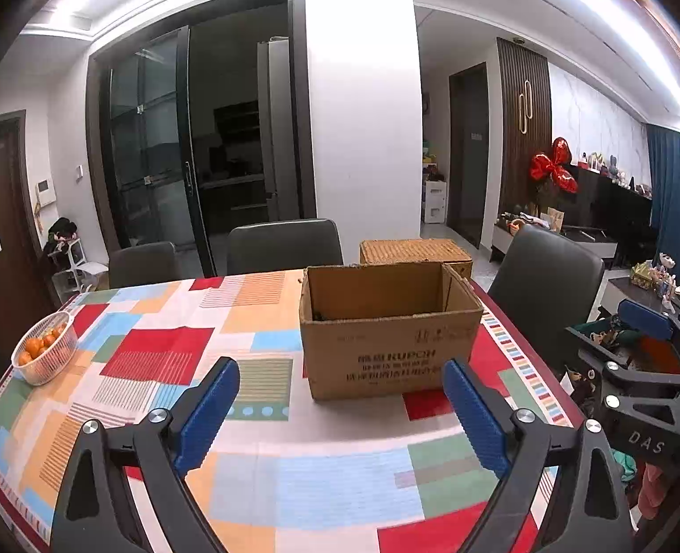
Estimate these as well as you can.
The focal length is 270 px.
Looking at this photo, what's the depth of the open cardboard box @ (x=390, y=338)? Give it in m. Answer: 0.318 m.
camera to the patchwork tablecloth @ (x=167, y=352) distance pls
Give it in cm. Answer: 47.3 cm.
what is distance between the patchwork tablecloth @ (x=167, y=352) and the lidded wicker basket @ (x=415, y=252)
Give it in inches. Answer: 23.8 in.
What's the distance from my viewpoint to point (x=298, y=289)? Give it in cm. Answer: 68.7 cm.
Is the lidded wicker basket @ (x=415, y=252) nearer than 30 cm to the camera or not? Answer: No.
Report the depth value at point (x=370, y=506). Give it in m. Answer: 0.228 m.
